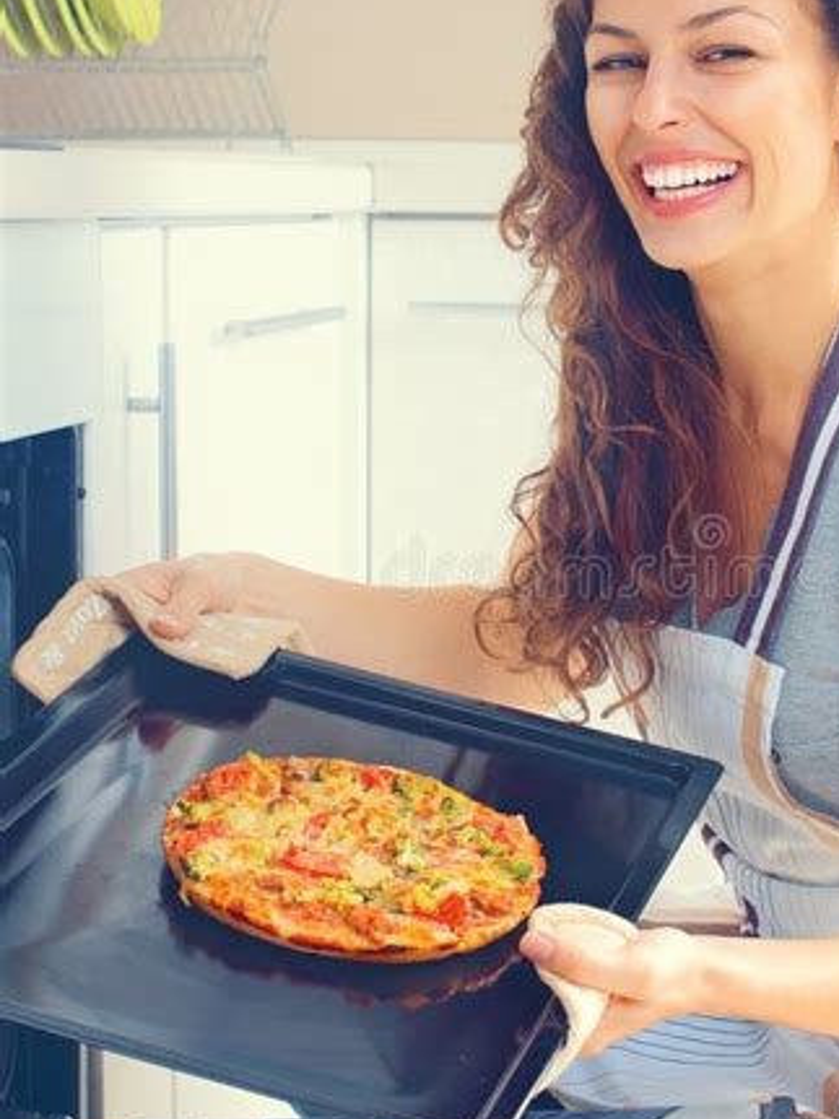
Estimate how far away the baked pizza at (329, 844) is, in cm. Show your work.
Edge pixels: (160, 832), (542, 887)
Actual span ~ 21.5 cm
Apparent span = sqrt((542 - 160)**2 + (887 - 832)**2) = 386 px
Focal length ~ 2210 px
Depth = focal length * actual span / apparent span = 2210 * 21.5 / 386 = 123.1 cm
